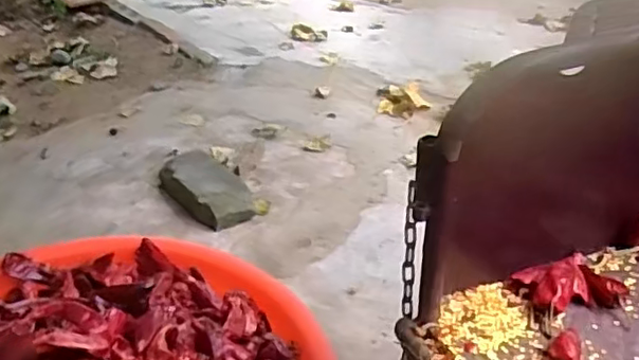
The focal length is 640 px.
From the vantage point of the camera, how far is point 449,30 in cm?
232.6

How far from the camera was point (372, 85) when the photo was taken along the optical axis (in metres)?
1.86

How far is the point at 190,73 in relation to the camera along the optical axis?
1.83 meters

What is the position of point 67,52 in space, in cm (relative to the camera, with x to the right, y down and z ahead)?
(-75.1, -38.0, 189.4)

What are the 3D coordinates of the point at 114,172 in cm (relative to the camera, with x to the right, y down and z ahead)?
(-45.2, -1.8, 140.4)

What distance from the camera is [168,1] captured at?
90.82 inches

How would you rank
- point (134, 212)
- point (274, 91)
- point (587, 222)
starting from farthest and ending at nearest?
point (274, 91)
point (134, 212)
point (587, 222)

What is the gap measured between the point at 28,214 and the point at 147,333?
0.77 m

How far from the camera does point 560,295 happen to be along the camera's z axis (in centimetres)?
52.7

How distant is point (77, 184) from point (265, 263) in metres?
0.45

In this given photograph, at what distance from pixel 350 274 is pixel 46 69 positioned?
3.836 ft

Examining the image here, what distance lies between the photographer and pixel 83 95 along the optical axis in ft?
5.64

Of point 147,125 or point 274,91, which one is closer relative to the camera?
point 147,125

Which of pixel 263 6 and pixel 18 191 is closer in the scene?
pixel 18 191

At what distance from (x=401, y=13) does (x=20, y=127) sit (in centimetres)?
146.1

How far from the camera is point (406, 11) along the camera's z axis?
250.4cm

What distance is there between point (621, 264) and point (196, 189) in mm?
866

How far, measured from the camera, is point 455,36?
7.472ft

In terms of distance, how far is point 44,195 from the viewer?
1312 millimetres

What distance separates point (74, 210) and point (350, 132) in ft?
2.29

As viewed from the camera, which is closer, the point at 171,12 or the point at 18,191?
the point at 18,191

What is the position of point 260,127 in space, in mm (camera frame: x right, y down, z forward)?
(-151, -135, 1638)

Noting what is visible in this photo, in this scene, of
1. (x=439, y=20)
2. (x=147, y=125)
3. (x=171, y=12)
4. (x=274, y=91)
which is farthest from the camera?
(x=439, y=20)
